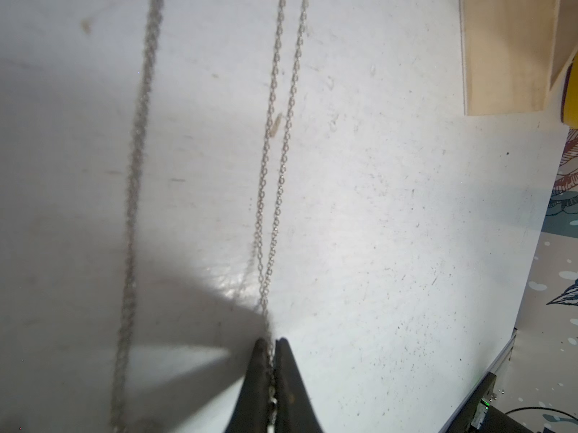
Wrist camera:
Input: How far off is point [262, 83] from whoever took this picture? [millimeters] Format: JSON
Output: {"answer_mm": 75}
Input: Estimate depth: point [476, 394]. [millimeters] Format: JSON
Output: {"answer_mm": 409}
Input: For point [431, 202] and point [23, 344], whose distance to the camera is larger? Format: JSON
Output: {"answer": "point [431, 202]"}
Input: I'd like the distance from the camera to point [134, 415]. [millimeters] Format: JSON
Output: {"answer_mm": 70}
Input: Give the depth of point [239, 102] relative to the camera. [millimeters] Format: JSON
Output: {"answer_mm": 71}
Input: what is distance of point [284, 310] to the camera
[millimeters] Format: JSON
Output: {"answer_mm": 102}
